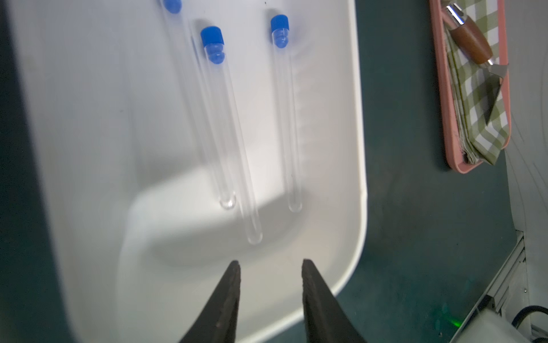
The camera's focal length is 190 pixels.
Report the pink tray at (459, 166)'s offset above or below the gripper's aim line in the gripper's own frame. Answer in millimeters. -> Down: 48 millimetres.
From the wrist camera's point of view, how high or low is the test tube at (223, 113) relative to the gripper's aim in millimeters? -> Up: 53 millimetres.
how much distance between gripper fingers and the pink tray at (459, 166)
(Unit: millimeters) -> 362 millimetres.
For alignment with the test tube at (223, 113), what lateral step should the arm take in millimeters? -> Left: 38 millimetres.
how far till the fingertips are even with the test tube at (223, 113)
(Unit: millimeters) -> 94 millimetres.
